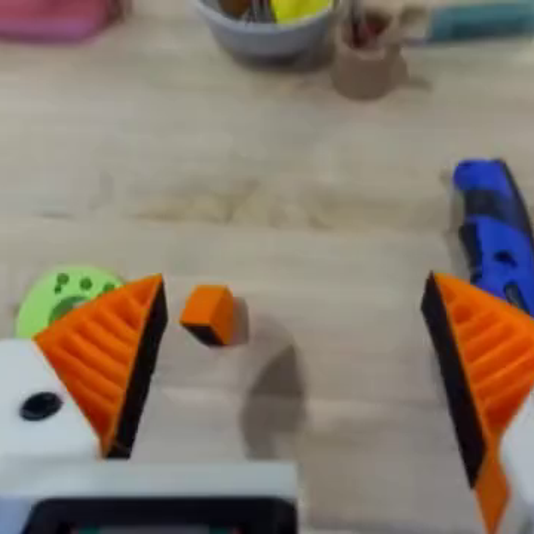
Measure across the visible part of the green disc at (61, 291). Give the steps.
Physical size ≈ 7.2 cm
Edge pixels: (17, 318), (101, 268)
Size in the image = sqrt((101 - 17)^2 + (318 - 268)^2) = 98 px
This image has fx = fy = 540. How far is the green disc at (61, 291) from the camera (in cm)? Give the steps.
Distance = focal length * physical size / size in the image = 540 * 7.2 / 98 = 39.7 cm
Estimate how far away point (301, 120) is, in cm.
48.6
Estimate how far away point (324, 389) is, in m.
0.404
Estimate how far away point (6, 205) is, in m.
0.467
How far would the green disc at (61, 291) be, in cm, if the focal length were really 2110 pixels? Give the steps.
Distance = focal length * physical size / size in the image = 2110 * 7.2 / 98 = 155.0 cm
